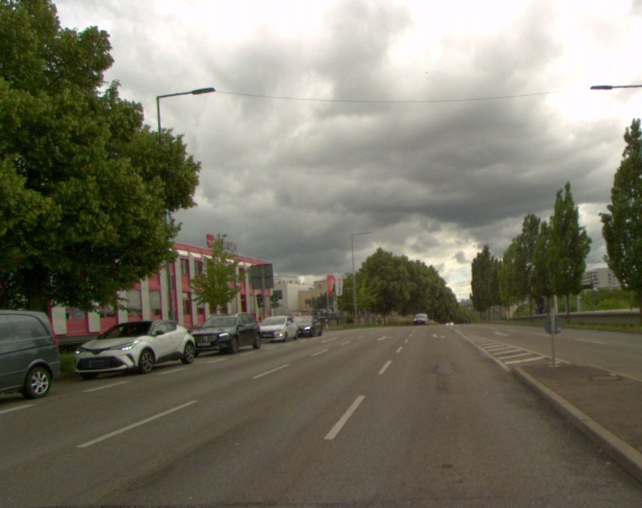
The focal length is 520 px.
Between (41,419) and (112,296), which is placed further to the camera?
(112,296)

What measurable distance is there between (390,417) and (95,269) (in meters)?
13.3

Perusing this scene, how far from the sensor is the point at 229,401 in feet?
33.3

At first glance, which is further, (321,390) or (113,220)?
(113,220)

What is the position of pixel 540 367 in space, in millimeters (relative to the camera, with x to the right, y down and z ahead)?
(5545, 2821, 12070)

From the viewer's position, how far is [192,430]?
7.91 meters

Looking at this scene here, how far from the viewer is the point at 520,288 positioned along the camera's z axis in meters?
44.9

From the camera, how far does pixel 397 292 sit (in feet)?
242

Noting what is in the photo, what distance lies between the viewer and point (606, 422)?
5.71 metres

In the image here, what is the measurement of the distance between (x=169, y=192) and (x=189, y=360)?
5.80 m

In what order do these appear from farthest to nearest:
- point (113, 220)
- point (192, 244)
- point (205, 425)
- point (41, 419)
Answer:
point (192, 244)
point (113, 220)
point (41, 419)
point (205, 425)

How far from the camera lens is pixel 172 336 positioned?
56.9ft

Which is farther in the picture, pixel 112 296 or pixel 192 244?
pixel 192 244

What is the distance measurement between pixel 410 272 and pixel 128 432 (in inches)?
2772

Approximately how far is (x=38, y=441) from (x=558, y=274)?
3306cm

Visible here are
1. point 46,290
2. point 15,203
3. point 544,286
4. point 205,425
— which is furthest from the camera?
point 544,286

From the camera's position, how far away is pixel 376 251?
77.2 meters

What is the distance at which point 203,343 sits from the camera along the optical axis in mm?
21348

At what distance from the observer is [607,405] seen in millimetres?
6597

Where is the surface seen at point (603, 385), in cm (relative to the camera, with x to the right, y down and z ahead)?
(507, 231, 833)

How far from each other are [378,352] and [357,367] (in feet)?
15.5

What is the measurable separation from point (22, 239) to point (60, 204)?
1.30 metres

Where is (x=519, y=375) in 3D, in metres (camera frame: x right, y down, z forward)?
(4.16, 2.49, 10.03)
